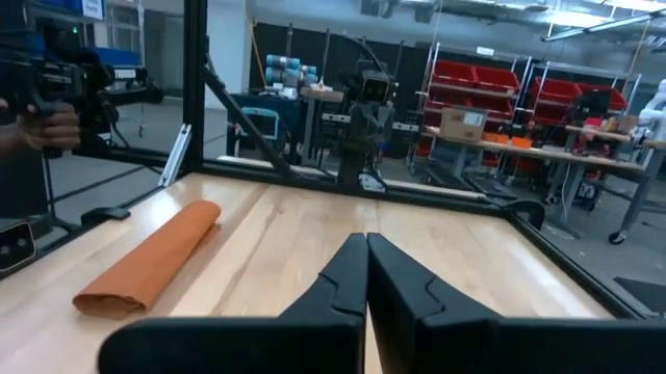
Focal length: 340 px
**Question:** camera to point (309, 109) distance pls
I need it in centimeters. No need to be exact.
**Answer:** roughly 245 centimeters

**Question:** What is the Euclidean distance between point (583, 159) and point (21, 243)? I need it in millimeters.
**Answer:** roughly 3567 millimeters

